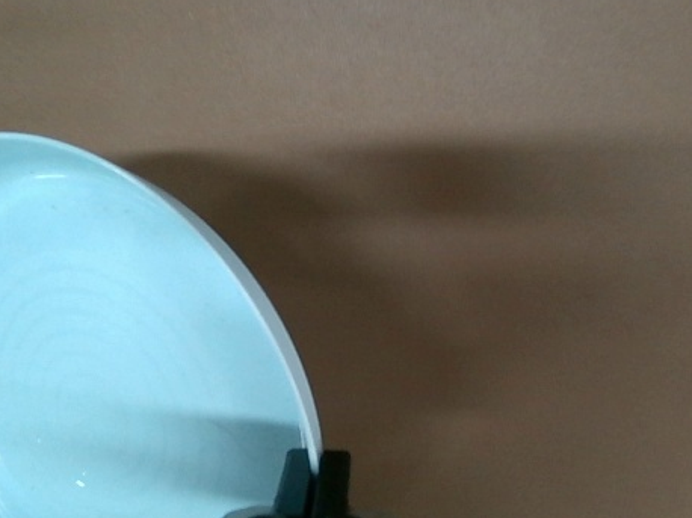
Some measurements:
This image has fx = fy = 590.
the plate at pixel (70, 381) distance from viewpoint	195 mm
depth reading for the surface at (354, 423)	267 mm
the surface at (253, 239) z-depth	250 mm
